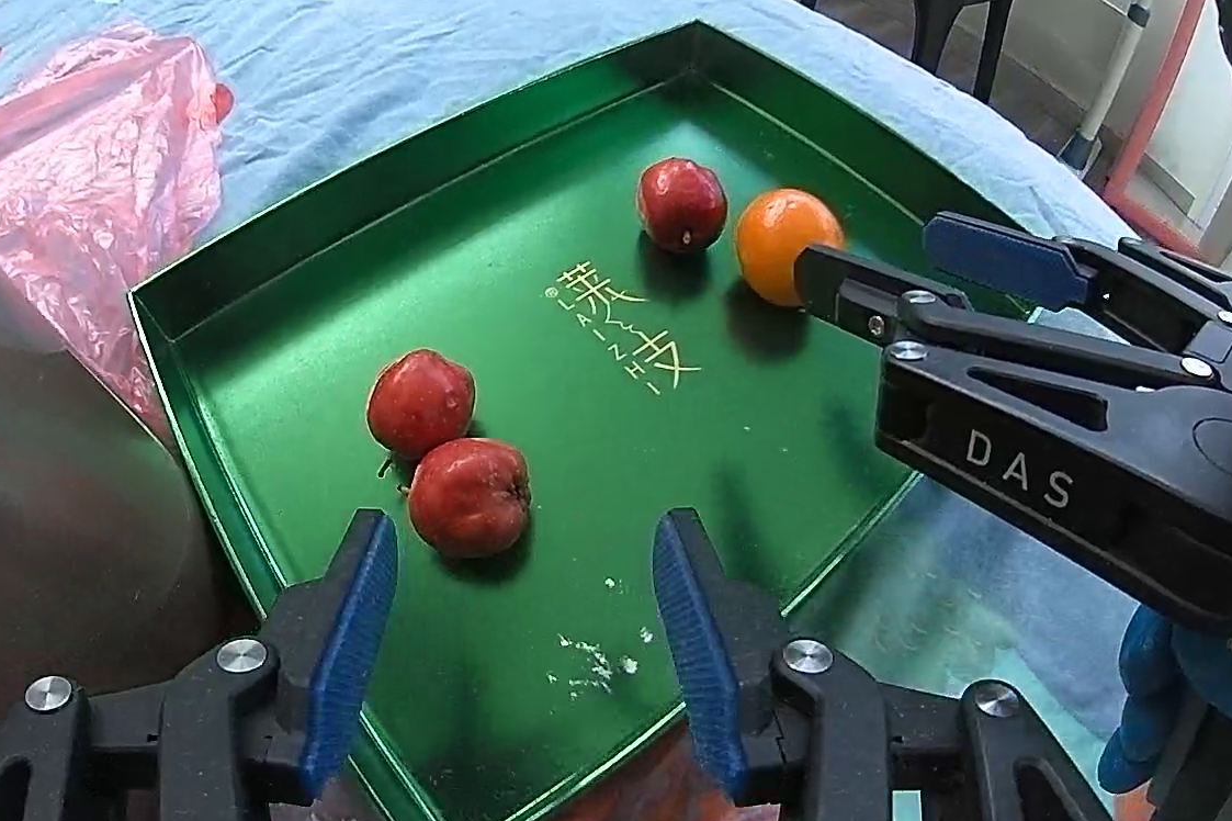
[request] A box must be placed so both the red apple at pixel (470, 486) and the orange at pixel (780, 224) are to its left in the image. Which one should it sit just beside, the orange at pixel (780, 224) or the red apple?
[reply] the orange
[request] Counting the red apple and the orange at pixel (780, 224), how many lie further right in the image than the orange at pixel (780, 224): one or none?
[reply] none
